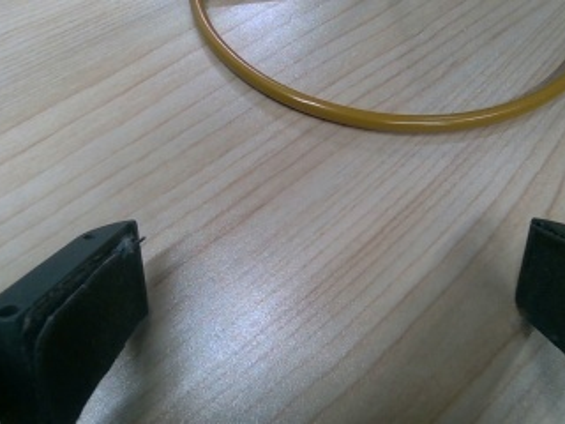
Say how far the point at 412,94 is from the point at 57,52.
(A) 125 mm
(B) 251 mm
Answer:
A
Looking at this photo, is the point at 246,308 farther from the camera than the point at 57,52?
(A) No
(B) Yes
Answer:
A
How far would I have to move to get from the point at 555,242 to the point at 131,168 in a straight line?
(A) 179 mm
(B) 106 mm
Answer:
B
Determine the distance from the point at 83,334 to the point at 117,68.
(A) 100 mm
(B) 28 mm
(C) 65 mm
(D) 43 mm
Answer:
A
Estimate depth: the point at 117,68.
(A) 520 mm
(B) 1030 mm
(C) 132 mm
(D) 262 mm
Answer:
C
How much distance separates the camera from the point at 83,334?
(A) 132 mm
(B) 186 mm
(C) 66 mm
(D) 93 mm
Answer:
C
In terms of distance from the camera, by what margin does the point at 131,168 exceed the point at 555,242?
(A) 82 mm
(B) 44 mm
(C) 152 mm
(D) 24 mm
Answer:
B
